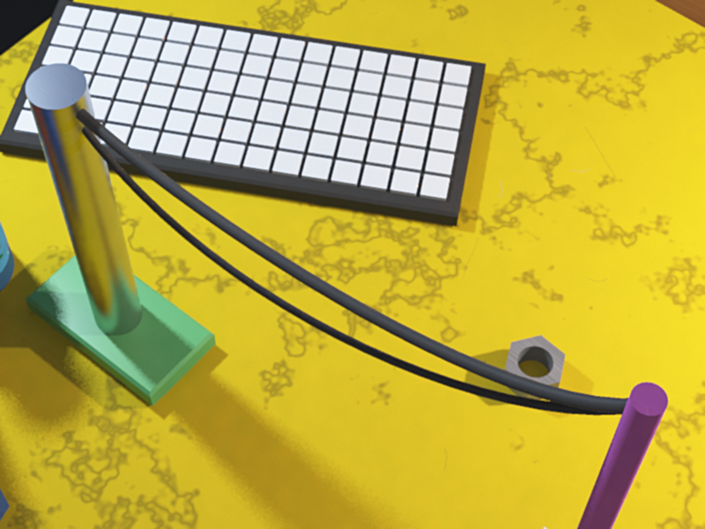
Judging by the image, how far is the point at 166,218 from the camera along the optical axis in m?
0.626

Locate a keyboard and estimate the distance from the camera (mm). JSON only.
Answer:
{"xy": [269, 110], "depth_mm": 864}

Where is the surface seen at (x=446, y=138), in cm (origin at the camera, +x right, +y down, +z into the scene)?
(6.1, -8.1, 85.2)

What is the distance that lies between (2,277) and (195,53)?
20.5 cm

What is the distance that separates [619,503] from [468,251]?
13.03 inches

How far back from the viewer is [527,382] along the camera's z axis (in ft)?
1.639

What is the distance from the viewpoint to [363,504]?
28.82 inches

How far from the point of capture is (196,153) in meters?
0.844

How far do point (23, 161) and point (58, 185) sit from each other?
8.62 inches

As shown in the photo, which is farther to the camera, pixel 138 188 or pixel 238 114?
pixel 238 114

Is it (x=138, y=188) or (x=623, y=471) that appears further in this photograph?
(x=138, y=188)

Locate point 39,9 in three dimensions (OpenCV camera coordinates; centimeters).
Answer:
(-51.3, -41.8, 216.3)

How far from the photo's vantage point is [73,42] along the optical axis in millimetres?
895

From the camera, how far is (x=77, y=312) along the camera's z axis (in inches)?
30.74

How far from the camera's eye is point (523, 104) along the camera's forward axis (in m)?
0.890

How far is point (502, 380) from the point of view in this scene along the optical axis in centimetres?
50.7

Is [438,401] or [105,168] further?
[438,401]

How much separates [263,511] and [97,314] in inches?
5.82
